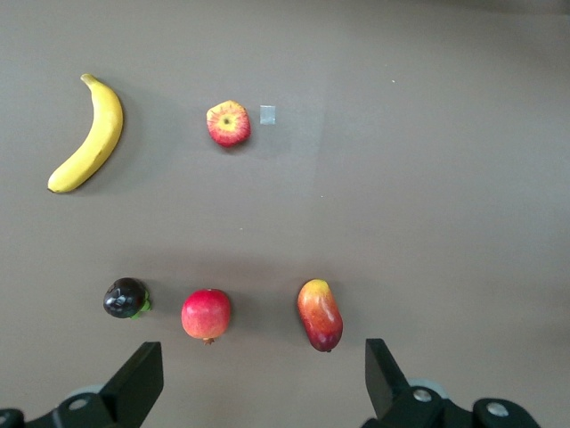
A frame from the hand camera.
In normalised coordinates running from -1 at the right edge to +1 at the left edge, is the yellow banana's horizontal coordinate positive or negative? positive
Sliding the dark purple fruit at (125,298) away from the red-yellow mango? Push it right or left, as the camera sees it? left
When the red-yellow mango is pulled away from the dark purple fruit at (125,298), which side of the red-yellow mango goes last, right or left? left
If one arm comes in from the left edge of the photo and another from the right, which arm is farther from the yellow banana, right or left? right
